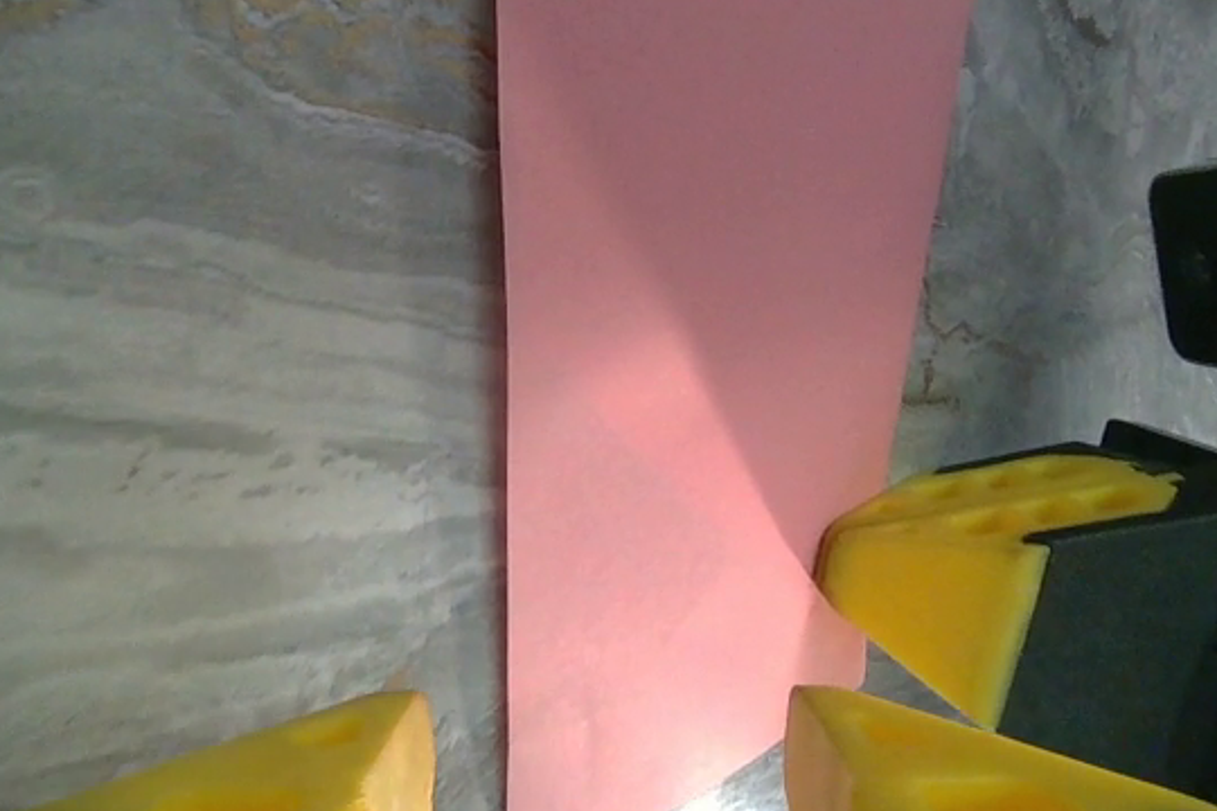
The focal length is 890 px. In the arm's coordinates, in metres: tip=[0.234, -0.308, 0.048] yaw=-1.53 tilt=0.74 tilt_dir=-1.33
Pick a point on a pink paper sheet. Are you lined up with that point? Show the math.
Pink paper sheet: at (733, 37)
Spot straight below the gripper: (432, 610)
Gap right in the image: about 0.053 m
Gap up in the image: about 0.073 m
Image right, in the arm's axes = (cos(yaw), sin(yaw)) = (cos(-1.53), sin(-1.53)) = (0.041, -0.999)
Image up, in the arm's axes = (-sin(yaw), cos(yaw)) = (0.999, 0.041)
Move = gap right * image right + gap up * image up = 0.053 * (0.041, -0.999) + 0.073 * (0.999, 0.041) = (0.075, -0.050) m
New position = tip + move = (0.234, -0.308) + (0.075, -0.050) = (0.309, -0.358) m
Length of the move = sqrt(0.075^2 + (-0.050)^2) = 0.090 m
Lined up (within 0.02 m)? 0.090 >= 0.02, so no
